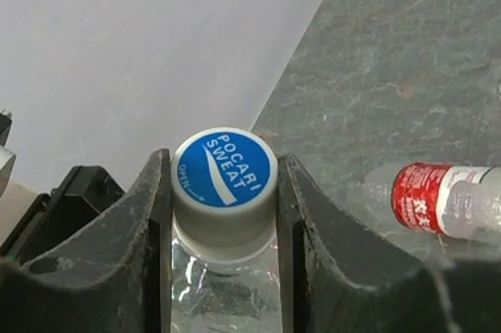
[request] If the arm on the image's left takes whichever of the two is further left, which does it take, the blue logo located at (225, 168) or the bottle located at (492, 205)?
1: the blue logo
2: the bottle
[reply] 1: the blue logo
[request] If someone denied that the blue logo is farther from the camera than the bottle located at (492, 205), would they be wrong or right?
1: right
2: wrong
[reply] 1: right
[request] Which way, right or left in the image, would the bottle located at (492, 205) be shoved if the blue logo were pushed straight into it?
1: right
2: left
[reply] 1: right
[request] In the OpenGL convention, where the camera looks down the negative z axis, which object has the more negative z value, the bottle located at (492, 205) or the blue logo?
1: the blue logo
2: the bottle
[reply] 2: the bottle
